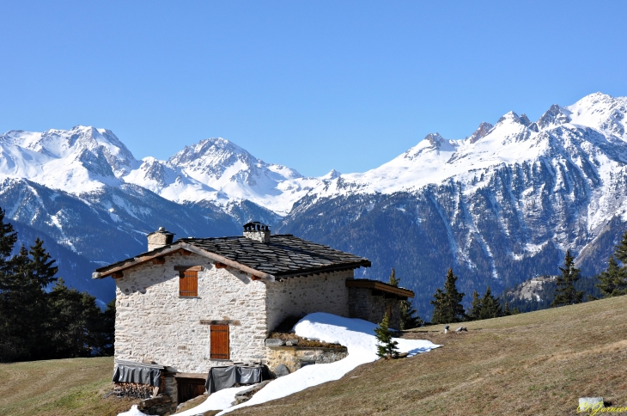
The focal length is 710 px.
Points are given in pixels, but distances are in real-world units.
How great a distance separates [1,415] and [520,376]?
28.1m

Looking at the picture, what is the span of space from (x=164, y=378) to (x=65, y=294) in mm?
43751

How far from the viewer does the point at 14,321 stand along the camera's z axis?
66.1 m

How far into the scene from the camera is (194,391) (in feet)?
119

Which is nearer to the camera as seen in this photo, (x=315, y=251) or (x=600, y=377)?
(x=600, y=377)

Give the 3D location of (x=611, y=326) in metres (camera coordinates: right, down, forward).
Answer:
(12.52, 4.97, 29.86)

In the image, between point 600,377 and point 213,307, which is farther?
point 213,307

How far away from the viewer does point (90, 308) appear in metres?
76.6

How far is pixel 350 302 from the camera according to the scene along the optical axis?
138 feet

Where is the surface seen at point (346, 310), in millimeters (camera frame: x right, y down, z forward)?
(1939, 6017, 41625)

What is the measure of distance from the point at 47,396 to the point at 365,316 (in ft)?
60.4

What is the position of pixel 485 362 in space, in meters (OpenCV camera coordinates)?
(6.54, 5.86, 26.98)

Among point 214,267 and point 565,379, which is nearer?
point 565,379

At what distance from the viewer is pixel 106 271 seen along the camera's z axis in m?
38.2

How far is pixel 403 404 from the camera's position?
2202cm

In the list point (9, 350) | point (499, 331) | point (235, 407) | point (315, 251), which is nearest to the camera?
point (235, 407)

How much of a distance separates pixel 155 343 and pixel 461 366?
17.2m

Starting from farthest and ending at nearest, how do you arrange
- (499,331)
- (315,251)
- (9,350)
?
1. (9,350)
2. (315,251)
3. (499,331)

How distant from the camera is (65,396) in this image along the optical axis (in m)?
38.2

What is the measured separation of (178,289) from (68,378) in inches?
529

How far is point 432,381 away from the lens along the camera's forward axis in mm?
25031

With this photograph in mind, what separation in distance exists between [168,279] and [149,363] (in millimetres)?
4455

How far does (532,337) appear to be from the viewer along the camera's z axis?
31.0 meters
